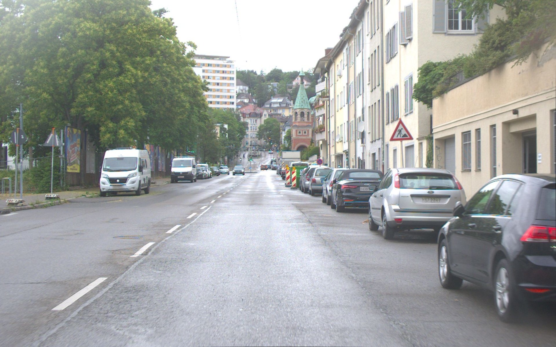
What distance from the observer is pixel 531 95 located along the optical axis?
27.3 meters

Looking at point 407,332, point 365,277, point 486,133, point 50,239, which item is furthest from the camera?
point 486,133

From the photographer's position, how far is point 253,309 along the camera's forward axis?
1027 centimetres

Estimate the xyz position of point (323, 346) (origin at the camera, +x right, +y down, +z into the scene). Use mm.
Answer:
(399, 1472, 8304)

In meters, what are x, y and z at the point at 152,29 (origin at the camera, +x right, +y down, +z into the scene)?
(-7.18, -8.08, 57.50)

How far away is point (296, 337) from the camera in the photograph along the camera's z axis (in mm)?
8754

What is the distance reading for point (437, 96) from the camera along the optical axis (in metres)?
41.8

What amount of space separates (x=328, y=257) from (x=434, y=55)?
31120mm

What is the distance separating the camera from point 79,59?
179ft

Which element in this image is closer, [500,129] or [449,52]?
[500,129]

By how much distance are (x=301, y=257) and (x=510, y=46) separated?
1626 centimetres

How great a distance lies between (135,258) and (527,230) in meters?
7.87

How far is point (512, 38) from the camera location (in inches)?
965

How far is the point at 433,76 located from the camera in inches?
1659

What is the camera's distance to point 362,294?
1163cm

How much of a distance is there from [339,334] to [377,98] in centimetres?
5896

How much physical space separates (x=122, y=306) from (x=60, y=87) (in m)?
45.8

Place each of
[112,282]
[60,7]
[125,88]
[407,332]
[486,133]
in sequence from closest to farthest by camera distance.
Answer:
[407,332] < [112,282] < [486,133] < [125,88] < [60,7]

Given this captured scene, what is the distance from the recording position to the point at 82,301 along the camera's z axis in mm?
10899

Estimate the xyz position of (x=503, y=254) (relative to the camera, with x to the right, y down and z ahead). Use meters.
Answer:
(2.26, 0.84, 9.85)

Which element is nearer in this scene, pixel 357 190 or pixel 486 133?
pixel 357 190

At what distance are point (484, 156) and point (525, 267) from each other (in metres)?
24.7
